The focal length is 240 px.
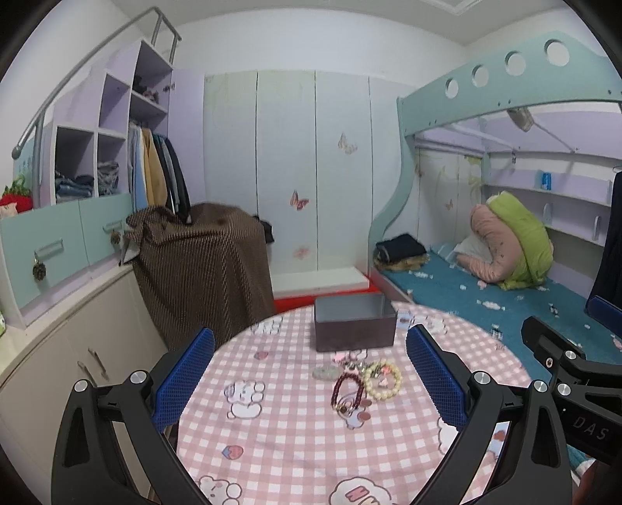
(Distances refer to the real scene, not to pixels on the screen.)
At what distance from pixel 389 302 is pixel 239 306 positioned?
62.7 cm

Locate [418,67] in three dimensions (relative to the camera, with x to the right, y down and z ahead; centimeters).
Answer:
(90.5, -164.8, 140.4)

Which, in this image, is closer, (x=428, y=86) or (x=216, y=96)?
(x=428, y=86)

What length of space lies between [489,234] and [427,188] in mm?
637

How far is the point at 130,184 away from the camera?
861mm

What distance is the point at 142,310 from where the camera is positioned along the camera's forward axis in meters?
0.82

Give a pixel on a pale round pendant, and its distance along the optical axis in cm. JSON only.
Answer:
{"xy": [325, 373], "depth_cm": 34.8}

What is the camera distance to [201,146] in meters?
1.33

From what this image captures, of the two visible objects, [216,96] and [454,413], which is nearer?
[454,413]

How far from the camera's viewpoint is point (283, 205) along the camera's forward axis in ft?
5.21

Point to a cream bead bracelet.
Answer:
(383,380)

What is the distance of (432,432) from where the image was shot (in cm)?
21.9

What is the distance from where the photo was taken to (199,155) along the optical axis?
4.409 ft

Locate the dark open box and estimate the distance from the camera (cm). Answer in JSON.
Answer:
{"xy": [356, 330], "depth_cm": 39.5}

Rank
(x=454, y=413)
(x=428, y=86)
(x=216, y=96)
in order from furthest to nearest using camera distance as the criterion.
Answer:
(x=216, y=96) > (x=428, y=86) > (x=454, y=413)

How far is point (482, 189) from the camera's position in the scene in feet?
5.71

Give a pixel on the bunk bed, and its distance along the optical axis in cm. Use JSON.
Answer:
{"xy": [505, 295], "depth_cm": 105.6}

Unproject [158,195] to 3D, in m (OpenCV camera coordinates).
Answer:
(-0.775, -0.326, 0.999)

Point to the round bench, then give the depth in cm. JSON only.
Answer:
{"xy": [295, 439], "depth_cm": 23.8}

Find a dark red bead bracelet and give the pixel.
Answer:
[347, 390]

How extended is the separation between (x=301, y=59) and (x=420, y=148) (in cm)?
112.7

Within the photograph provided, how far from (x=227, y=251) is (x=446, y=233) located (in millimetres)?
1756

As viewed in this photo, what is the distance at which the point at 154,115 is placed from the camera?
112.3 centimetres
